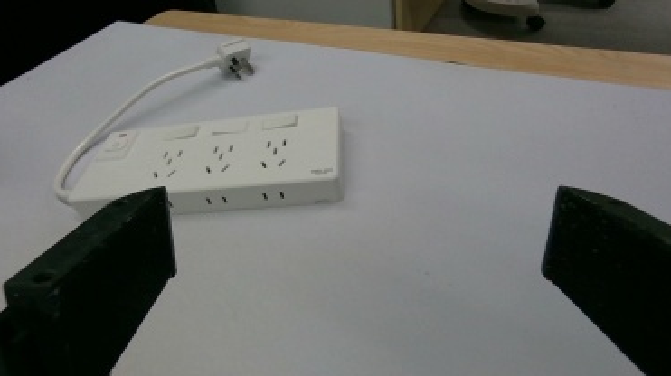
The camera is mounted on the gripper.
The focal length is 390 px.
Would cropping away the left half of this picture keep the plug at (232, 51) in view?
no
Which side of the image, left or right, is nearer to the plug at (232, 51)?
left
Two boxes are each made to snugly fit one item, the plug at (232, 51) or the power strip at (255, 161). Which box is made for the plug at (232, 51), the smaller box or the bigger box?
the smaller box
